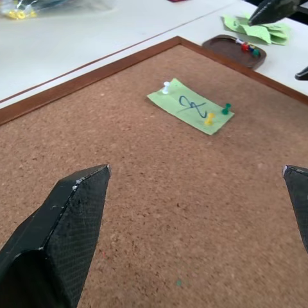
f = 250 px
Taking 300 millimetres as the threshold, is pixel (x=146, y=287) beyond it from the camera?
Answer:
No
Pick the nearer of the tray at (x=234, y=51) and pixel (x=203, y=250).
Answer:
Pixel (x=203, y=250)
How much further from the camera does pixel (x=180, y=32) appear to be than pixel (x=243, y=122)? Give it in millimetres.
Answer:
178 millimetres
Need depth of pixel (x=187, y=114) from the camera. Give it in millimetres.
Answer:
258 millimetres
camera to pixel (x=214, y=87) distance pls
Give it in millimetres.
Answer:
304 millimetres
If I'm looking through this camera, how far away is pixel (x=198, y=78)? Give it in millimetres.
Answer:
314 millimetres
